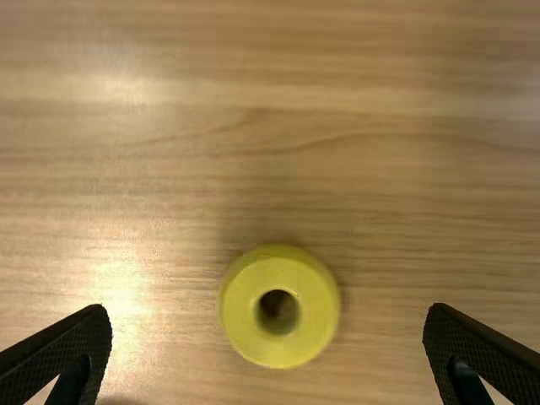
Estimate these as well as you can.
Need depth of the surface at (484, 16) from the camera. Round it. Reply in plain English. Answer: I'd estimate 14 centimetres.
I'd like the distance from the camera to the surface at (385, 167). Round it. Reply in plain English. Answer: That's 14 centimetres.
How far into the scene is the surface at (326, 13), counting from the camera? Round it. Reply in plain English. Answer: 14 centimetres from the camera.
